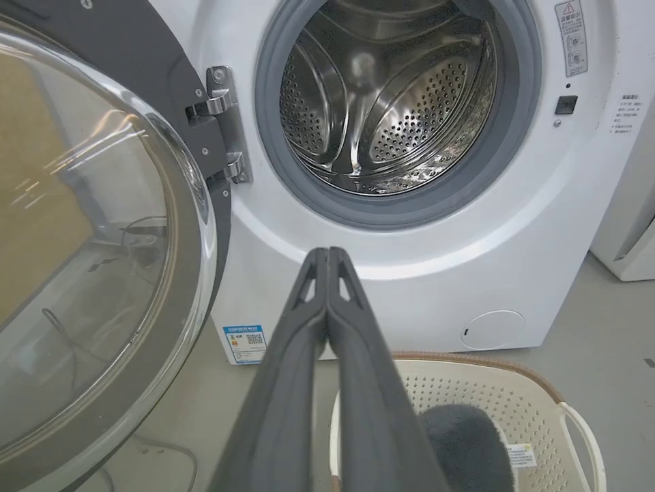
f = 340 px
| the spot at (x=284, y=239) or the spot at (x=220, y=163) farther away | spot at (x=284, y=239) |
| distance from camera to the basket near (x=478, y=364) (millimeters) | 490 |
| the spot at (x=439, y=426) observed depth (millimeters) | 440 |
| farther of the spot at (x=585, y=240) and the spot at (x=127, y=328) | spot at (x=585, y=240) |
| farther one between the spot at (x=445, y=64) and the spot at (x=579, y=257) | spot at (x=445, y=64) |
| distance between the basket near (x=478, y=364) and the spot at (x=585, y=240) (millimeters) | 246 |
